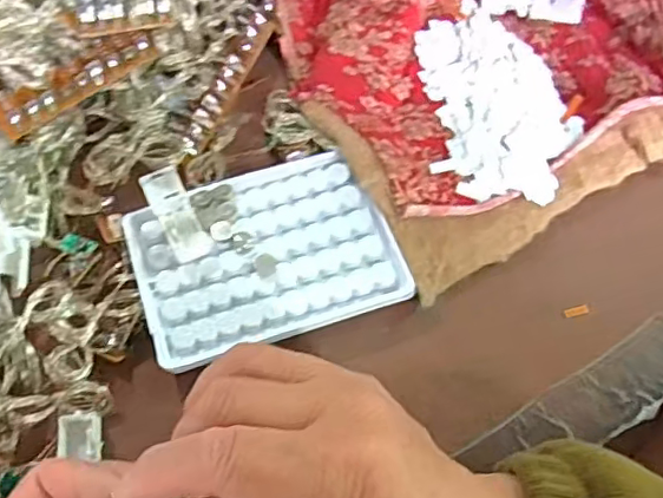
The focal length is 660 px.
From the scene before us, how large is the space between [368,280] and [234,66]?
0.505ft

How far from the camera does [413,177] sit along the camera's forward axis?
0.35 m

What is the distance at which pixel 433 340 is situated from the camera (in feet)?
1.12

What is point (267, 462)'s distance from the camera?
18.9 centimetres

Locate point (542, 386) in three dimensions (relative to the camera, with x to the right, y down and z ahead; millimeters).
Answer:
(98, 67, 330)

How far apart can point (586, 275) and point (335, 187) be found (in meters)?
0.14

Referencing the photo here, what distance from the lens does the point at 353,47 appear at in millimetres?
388

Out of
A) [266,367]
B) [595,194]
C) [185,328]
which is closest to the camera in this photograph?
[266,367]

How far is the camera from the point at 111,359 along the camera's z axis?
0.32 m

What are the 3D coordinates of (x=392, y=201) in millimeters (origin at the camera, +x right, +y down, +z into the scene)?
(29, -23, 346)

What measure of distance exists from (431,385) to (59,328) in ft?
0.61

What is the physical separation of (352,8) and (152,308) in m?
0.21

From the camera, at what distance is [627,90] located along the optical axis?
385 millimetres

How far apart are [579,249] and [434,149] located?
91mm

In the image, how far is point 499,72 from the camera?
1.284 ft

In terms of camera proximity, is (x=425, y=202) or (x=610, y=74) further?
(x=610, y=74)

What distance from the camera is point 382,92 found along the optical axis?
0.38 metres

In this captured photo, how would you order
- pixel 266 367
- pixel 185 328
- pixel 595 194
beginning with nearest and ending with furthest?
pixel 266 367 < pixel 185 328 < pixel 595 194

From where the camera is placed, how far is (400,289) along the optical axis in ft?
1.10

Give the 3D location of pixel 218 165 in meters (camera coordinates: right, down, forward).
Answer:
(-0.065, -0.046, 0.369)

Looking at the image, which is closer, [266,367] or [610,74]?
[266,367]

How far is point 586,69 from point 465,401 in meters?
0.20
